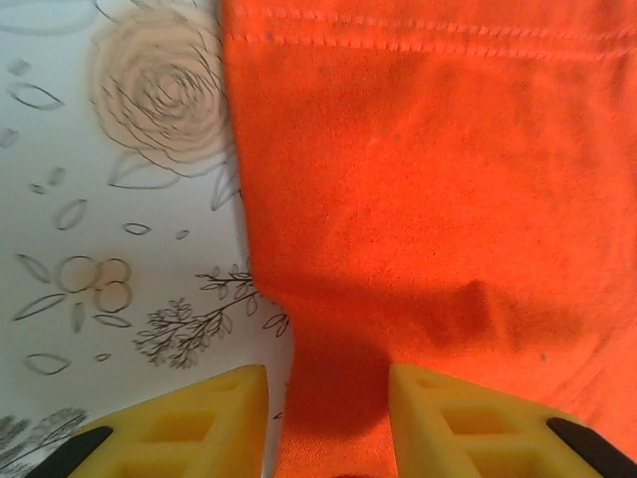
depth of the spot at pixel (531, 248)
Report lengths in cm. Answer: 12.6 cm
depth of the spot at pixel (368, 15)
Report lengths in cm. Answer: 10.8 cm
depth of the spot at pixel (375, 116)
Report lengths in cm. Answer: 11.0 cm
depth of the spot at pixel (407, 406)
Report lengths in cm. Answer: 7.6 cm
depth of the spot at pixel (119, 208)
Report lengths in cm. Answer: 9.5 cm
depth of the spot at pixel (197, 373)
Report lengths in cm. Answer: 10.3 cm
